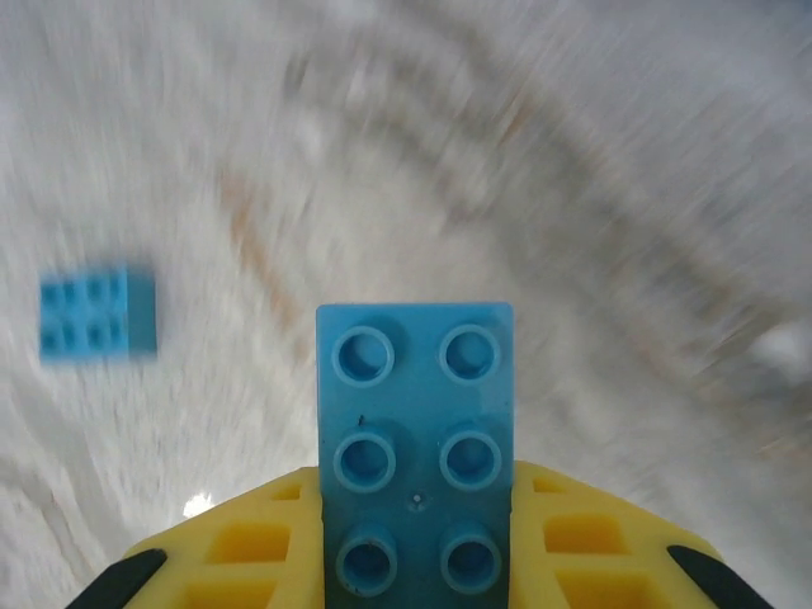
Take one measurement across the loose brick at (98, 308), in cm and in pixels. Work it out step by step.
True size ≈ 3.1 cm
Edge pixels: (98, 269), (98, 358)
Size in pixels = 358 - 269 = 89 px
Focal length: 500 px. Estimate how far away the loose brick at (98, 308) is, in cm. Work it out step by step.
Depth = focal length · true size / size in pixels = 500 · 3.1 / 89 = 17.4 cm
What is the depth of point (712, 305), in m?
0.186
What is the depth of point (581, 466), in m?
0.178
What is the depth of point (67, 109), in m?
0.206
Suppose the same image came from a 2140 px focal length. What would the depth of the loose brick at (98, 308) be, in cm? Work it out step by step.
Depth = focal length · true size / size in pixels = 2140 · 3.1 / 89 = 74.5 cm
